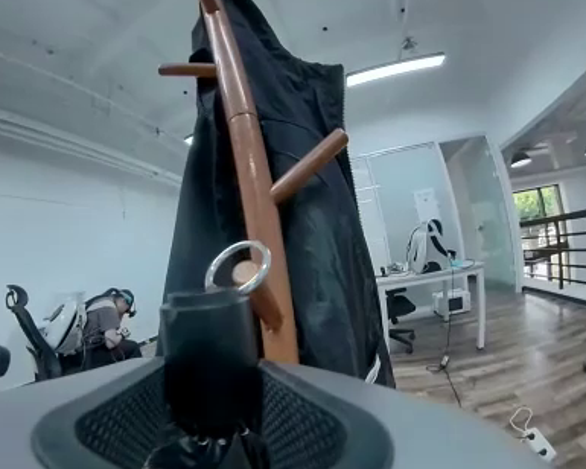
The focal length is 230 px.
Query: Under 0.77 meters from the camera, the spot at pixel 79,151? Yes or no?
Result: No
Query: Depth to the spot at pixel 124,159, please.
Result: 247.9 centimeters
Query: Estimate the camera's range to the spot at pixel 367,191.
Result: 360.6 centimeters
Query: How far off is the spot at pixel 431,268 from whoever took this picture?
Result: 204.3 centimeters
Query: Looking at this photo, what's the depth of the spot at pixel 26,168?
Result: 139.2 centimeters
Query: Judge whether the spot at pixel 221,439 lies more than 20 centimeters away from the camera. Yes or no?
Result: No
